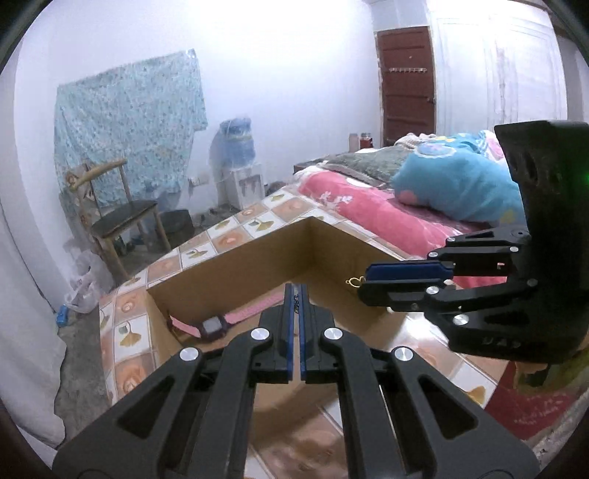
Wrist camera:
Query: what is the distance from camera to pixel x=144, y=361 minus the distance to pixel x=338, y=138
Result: around -2.14 meters
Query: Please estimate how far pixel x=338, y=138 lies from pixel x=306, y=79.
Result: around 0.80 meters
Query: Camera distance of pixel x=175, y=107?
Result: around 1.38 meters
